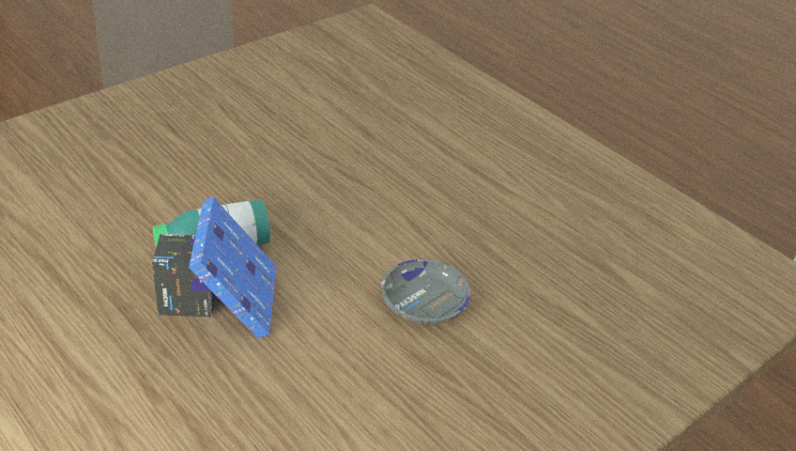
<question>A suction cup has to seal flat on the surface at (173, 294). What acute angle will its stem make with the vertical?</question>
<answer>Roughly 90°</answer>
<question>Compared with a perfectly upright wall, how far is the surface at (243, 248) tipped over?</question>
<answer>Roughly 35°</answer>
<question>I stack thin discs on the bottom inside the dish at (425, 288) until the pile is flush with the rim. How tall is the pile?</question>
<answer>Roughly 1.3 centimeters</answer>
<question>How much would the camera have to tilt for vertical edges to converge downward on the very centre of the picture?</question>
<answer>Roughly 51°</answer>
